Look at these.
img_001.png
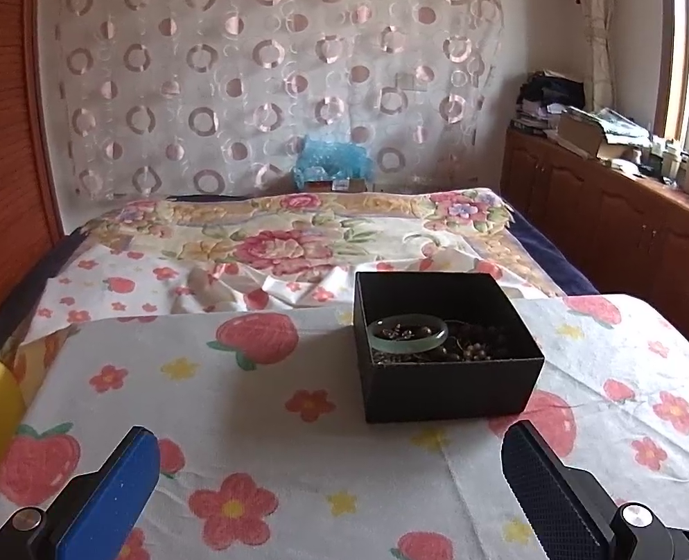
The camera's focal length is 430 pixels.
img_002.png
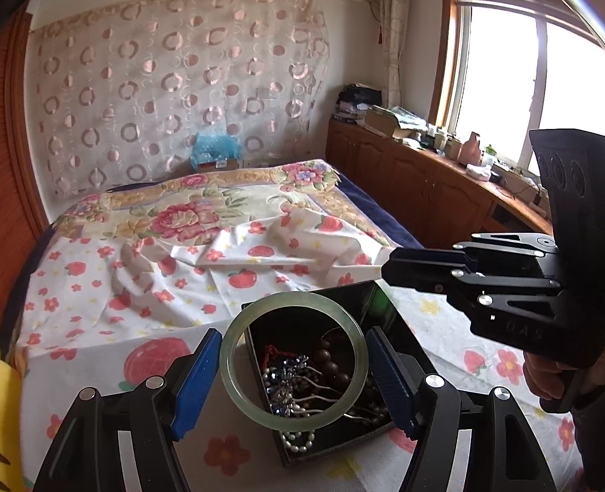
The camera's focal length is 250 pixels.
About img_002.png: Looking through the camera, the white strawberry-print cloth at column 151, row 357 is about 19.4 centimeters away.
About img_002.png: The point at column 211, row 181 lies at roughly 113.8 centimeters from the camera.
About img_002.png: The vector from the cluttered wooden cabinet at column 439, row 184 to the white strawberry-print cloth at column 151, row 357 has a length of 148.4 centimeters.
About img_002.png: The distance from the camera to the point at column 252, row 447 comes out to 14.6 centimeters.
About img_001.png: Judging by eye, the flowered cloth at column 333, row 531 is 21.8 centimeters from the camera.
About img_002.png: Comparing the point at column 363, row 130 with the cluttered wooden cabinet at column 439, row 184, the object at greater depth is the point at column 363, row 130.
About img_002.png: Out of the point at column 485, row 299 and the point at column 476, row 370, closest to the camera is the point at column 485, row 299.
